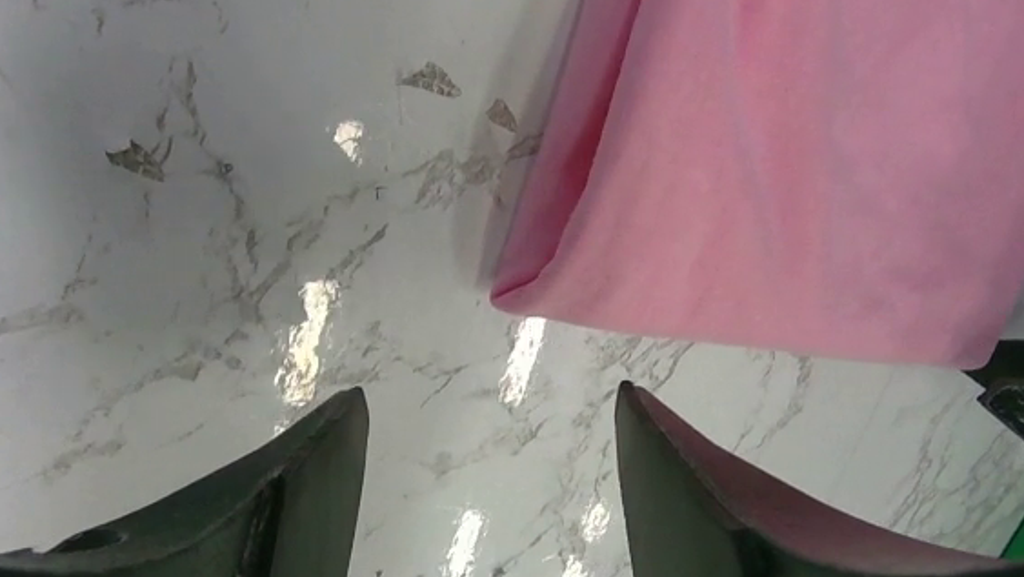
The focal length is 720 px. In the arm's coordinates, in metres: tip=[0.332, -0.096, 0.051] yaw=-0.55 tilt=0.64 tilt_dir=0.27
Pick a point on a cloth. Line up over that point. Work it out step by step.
Cloth: pixel (803, 155)
Spot straight below the gripper: (416, 332)
Gap right in the image ≈ 0.112 m
Gap up in the image ≈ 0.037 m
Image right, in the arm's axes = (cos(yaw), sin(yaw)) = (cos(-0.55), sin(-0.55)) = (0.853, -0.523)
Image up, in the arm's axes = (-sin(yaw), cos(yaw)) = (0.523, 0.853)
Move = gap right × image right + gap up × image up = 0.112 × (0.853, -0.523) + 0.037 × (0.523, 0.853) = (0.115, -0.027) m
Goal = tip + move = (0.332, -0.096) + (0.115, -0.027) = (0.447, -0.123) m
Length of the move = √(0.115² + (-0.027)²) = 0.118 m
Lined up already (within 0.02 m)? 0.118 ≥ 0.02, so no
